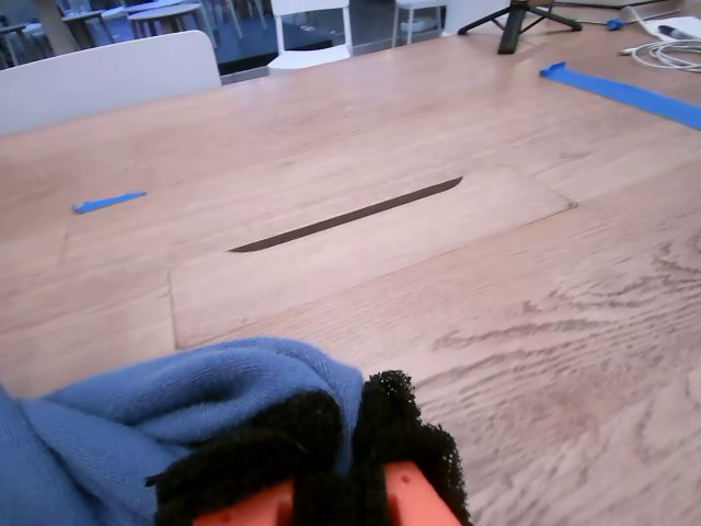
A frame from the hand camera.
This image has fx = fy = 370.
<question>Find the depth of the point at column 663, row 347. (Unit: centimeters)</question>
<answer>17.7 centimeters.</answer>
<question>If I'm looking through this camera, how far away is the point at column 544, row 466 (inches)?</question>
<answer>5.7 inches.</answer>
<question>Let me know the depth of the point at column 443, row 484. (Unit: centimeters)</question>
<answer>7.7 centimeters.</answer>
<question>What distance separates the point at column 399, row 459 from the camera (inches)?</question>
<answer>3.2 inches.</answer>
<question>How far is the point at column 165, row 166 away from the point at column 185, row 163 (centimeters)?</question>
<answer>2.3 centimeters.</answer>
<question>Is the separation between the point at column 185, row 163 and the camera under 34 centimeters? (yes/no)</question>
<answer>No.</answer>
